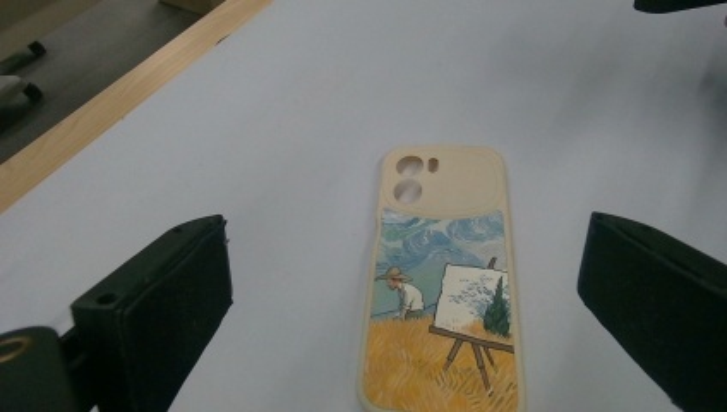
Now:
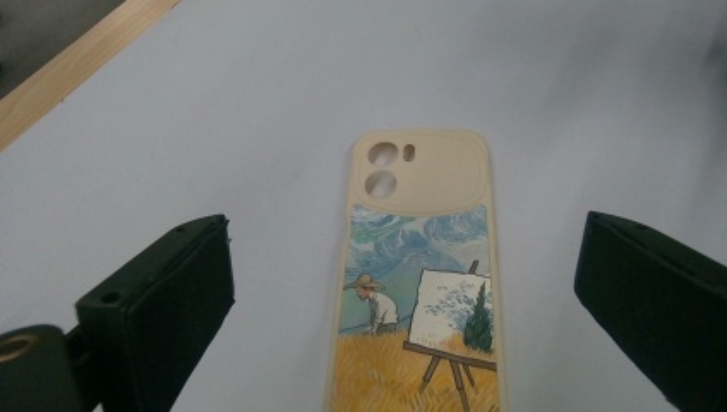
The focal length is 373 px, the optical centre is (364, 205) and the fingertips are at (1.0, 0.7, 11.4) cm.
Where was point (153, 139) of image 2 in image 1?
[201, 152]
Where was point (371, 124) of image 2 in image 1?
[398, 141]
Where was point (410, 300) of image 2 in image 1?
[435, 290]
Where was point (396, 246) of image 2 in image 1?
[422, 244]
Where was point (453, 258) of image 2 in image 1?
[474, 255]
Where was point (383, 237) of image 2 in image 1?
[410, 236]
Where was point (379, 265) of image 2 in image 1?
[407, 260]
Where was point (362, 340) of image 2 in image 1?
[392, 324]
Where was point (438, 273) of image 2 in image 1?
[460, 268]
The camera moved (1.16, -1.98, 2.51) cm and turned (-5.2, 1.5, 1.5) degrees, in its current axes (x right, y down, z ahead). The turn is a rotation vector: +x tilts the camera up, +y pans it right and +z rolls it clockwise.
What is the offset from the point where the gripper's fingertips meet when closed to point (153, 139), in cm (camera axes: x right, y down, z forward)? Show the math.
In image 1: (201, 152)
Lens distortion: small
With the camera's turn undone = (201, 152) rotated by (5.2, -1.5, -1.5) degrees = (185, 121)
Disparity in x = 185 - 153 = 32 px
Pixels from centre = 185 - 364 = -179 px
Depth = (focal length * move right - pixels from centre * move ahead) / disparity = (373 * 1.16 - (-179) * 2.51) / 32 = (432.68 - (-449.29)) / 32 = 881.97 / 32 = 27.6 cm
Right of the camera = (x - centre x) * depth / focal length = (153 - 364) * 27.6 / 373 = -15.6 cm
Down from the camera = (y - centre y) * depth / focal length = (139 - 205) * 27.6 / 373 = -4.9 cm
From the fingertips = (right, down, depth) - fingertips = (-15.6, -4.9, 27.6) - (1.0, 0.7, 11.4) = (-16.6, -5.6, 16.2) cm
Is that point where the fingertips would close? no
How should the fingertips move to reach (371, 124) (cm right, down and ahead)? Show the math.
In image 1: (398, 141)
Lens distortion: small
With the camera's turn undone = (398, 141) rotated by (5.2, -1.5, -1.5) degrees = (387, 105)
Disparity in y = 105 - 124 = -19 px
Pixels from centre = 105 - 205 = -100 px
Depth = (focal length * move down - pixels from centre * move ahead) / disparity = (373 * (-1.98) - (-100) * 2.51) / (-19) = (-738.54 - (-251)) / (-19) = -487.54 / (-19) = 25.7 cm
Right of the camera = (x - centre x) * depth / focal length = (371 - 364) * 25.7 / 373 = 0.5 cm
Down from the camera = (y - centre y) * depth / focal length = (124 - 205) * 25.7 / 373 = -5.6 cm
From the fingertips = (right, down, depth) - fingertips = (0.5, -5.6, 25.7) - (1.0, 0.7, 11.4) = (-0.5, -6.3, 14.3) cm
Is that point where the fingertips would close? no
